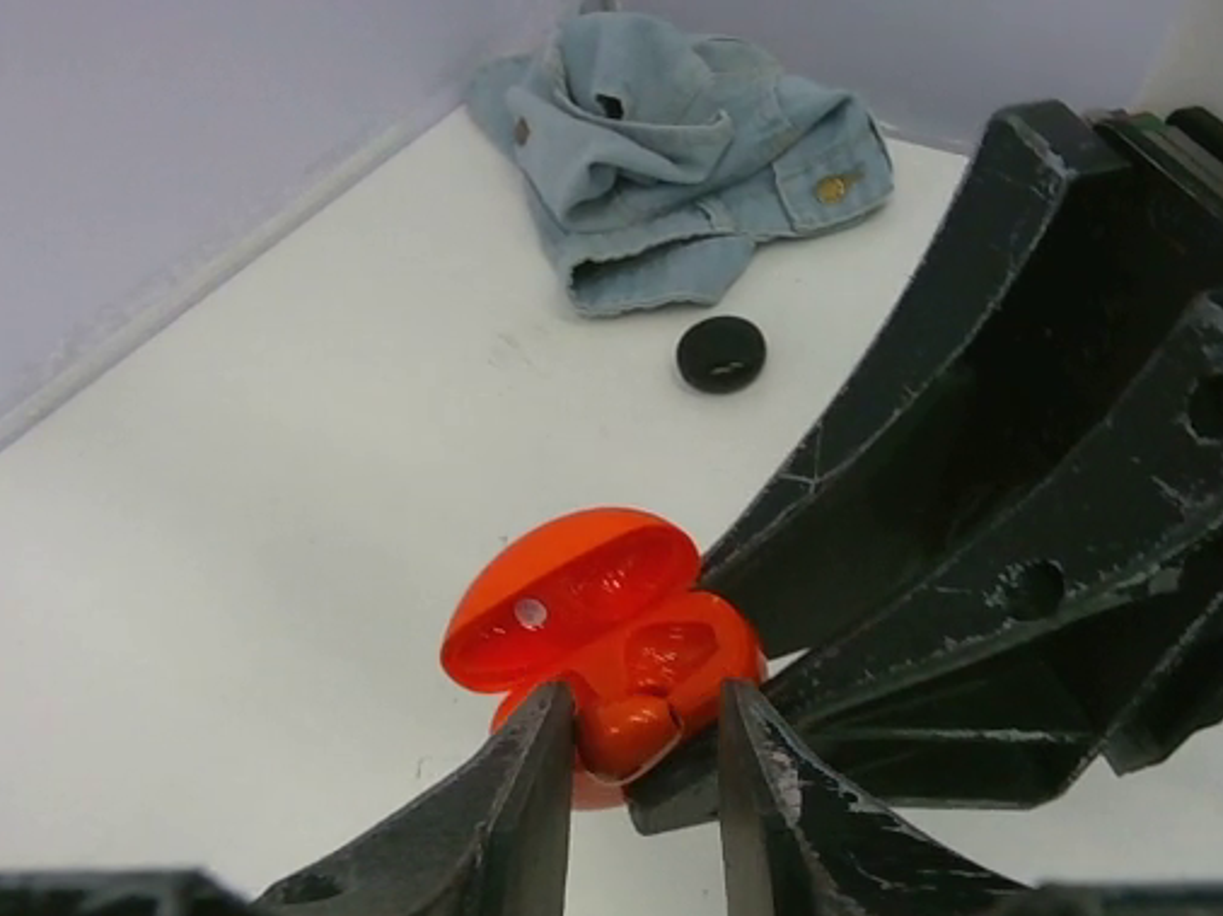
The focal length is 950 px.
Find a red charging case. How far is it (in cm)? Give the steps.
Location: (590, 605)
Edge pixels: (512, 543), (683, 737)
Apparent size = √((683 − 512)² + (737 − 543)²) = 259 px
Actual size ≈ 4.2 cm
Distance = focal length × actual size / apparent size = 950 × 4.2 / 259 = 15.4 cm
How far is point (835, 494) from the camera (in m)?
0.157
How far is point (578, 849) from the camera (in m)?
0.376
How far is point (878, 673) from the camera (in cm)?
14.1
